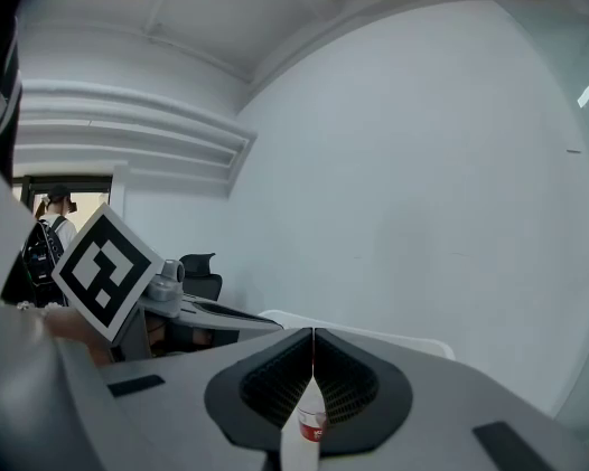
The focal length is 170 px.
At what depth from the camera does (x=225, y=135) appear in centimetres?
130.2

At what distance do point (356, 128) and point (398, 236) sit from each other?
1.946ft

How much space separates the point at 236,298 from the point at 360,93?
1.854 m

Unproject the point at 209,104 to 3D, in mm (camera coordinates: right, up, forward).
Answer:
(-913, 1345, 1459)

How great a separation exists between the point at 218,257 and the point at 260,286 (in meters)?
0.575

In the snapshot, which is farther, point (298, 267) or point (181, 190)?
point (181, 190)

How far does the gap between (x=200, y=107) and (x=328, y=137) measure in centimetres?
145.0

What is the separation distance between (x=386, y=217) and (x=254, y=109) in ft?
5.138

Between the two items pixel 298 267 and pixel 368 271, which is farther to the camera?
pixel 298 267

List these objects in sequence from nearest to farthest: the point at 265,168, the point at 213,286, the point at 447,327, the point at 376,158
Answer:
the point at 447,327, the point at 376,158, the point at 213,286, the point at 265,168

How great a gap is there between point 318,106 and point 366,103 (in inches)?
13.01

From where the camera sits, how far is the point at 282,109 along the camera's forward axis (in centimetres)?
114.7

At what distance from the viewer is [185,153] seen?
1375 millimetres

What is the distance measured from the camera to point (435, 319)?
0.508 metres

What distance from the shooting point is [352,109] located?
2.512ft

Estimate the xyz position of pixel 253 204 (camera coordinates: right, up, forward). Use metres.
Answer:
(-0.329, 0.250, 1.347)

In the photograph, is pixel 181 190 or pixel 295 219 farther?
pixel 181 190

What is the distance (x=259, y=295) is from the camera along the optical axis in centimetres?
131.4

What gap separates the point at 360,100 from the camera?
73.1 centimetres

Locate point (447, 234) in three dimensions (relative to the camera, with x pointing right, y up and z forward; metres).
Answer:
(0.583, 0.009, 0.494)

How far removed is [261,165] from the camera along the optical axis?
50.95 inches

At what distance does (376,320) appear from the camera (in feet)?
2.258

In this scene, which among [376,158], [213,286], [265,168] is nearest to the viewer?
[376,158]
